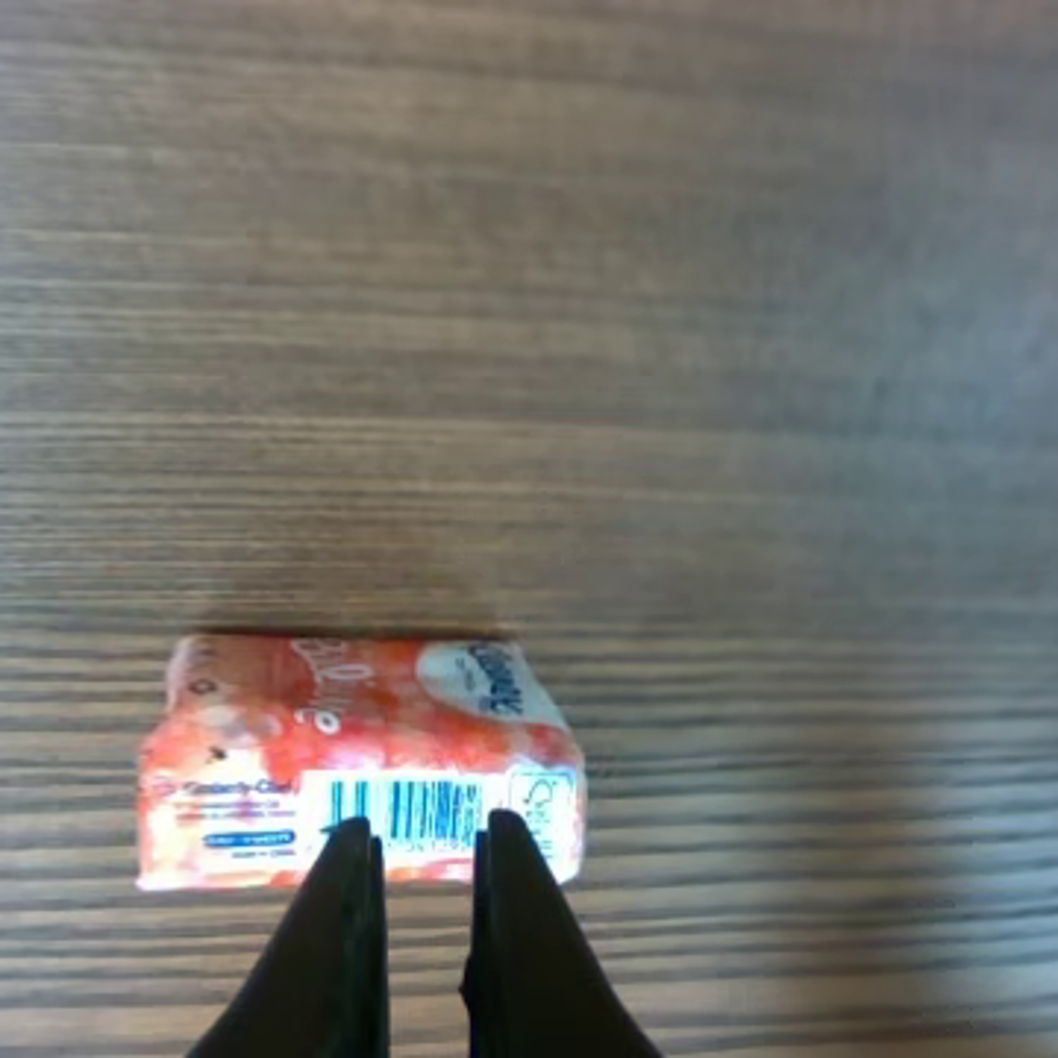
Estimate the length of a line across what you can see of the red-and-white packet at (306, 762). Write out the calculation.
Physical size ≈ 7.2 cm
Opposite edges: (142, 762), (583, 762)
Apparent size = 583 - 142 = 441 px
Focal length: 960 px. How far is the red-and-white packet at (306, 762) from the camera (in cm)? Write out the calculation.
Depth = focal length · physical size / apparent size = 960 · 7.2 / 441 = 15.7 cm
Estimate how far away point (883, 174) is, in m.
0.19
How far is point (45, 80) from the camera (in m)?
0.17
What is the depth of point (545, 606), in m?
0.21
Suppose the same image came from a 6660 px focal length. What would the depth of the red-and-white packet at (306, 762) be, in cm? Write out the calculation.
Depth = focal length · physical size / apparent size = 6660 · 7.2 / 441 = 108.7 cm
